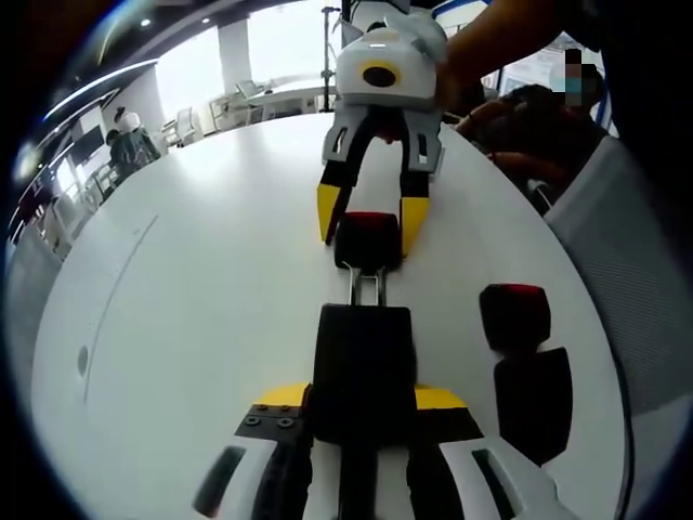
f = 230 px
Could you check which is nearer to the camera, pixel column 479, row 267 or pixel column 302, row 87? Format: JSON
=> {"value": "pixel column 479, row 267"}
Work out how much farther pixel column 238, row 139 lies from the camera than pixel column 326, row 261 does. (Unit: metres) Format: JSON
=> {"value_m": 0.242}
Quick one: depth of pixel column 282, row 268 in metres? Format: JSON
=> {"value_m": 0.178}
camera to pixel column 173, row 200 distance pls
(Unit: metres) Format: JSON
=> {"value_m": 0.264}
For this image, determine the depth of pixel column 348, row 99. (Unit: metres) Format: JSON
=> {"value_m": 0.156}
